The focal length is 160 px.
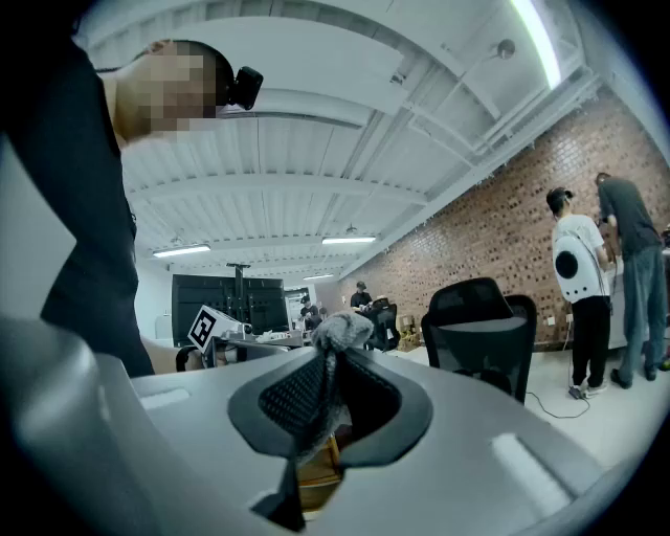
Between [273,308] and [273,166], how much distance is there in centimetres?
167.2

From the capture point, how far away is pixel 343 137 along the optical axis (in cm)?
143.7

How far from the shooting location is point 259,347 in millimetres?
212

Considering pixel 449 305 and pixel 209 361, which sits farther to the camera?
pixel 449 305

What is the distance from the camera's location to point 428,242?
8.941 ft

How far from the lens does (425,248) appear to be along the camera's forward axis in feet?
9.179

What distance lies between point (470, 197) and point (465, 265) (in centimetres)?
106.0

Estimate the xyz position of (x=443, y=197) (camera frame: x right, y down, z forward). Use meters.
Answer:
(1.847, -1.198, 2.293)

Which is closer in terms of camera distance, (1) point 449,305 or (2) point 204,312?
(2) point 204,312

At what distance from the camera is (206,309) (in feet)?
0.828

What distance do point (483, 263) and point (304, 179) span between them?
275.5 centimetres

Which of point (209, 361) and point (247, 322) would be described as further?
point (247, 322)

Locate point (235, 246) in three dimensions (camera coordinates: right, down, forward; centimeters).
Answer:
(-211.3, -42.5, 297.2)

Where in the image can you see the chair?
(482, 325)

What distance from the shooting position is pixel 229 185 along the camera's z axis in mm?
1559

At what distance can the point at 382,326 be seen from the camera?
228.0 centimetres

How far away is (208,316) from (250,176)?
2.015 metres

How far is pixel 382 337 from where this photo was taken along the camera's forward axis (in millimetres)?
2232

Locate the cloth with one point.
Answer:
(338, 332)
